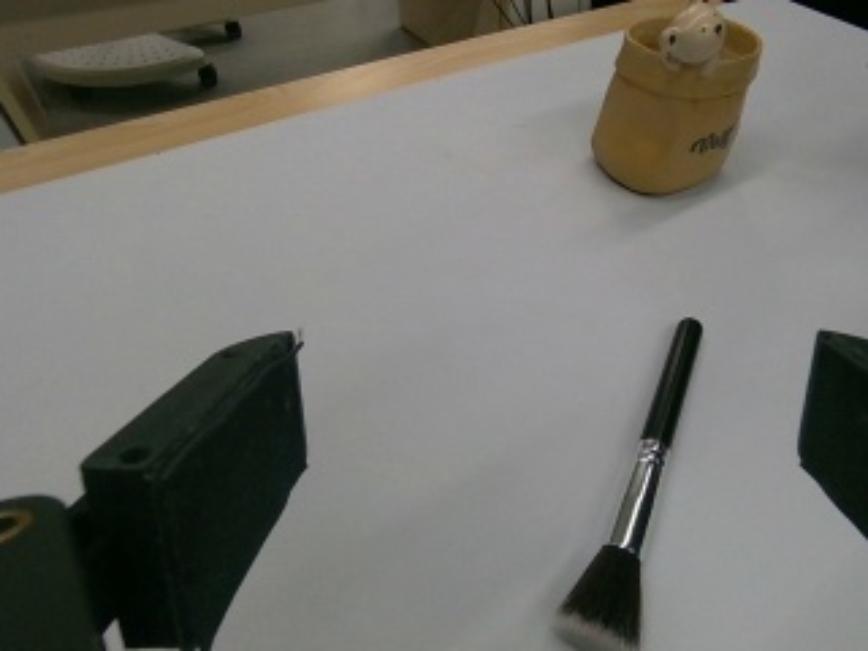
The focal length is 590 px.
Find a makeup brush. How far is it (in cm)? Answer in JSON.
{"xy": [600, 611], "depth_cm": 17.2}
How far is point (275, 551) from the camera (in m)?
0.195
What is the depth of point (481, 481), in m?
0.216
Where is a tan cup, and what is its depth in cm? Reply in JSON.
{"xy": [671, 109], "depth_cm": 30.8}
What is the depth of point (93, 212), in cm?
31.8
